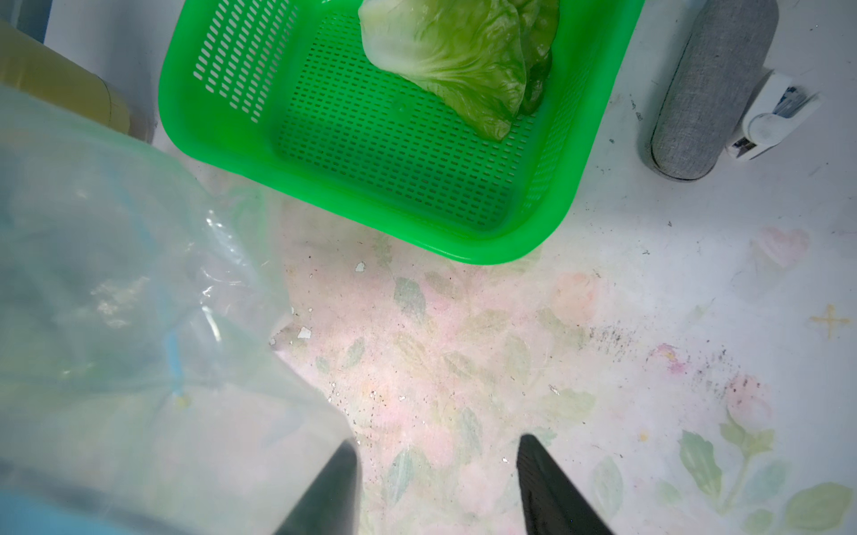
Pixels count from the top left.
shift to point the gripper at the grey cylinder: 226 mm right / 108 mm up
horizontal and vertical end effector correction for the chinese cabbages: 18 mm right / 129 mm up
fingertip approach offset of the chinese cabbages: 233 mm
